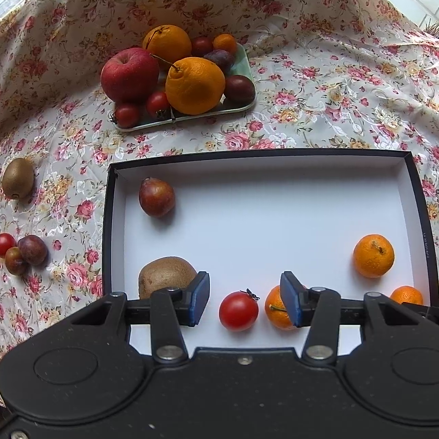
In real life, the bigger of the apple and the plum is the apple.
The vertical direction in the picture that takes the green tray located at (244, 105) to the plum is down.
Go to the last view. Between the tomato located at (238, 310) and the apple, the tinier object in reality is the tomato.
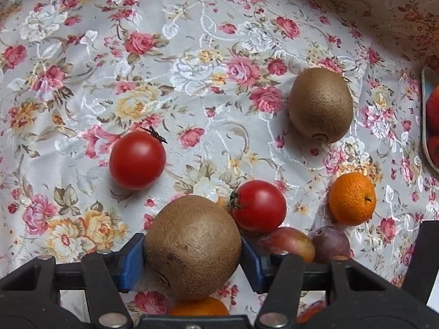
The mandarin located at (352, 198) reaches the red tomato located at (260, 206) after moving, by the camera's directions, 77 mm left, 2 mm down and 13 mm back.
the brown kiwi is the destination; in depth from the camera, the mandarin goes closer
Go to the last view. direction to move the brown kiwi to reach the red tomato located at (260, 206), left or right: right
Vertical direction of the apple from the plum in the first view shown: up
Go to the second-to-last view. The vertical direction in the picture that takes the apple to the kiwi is down.
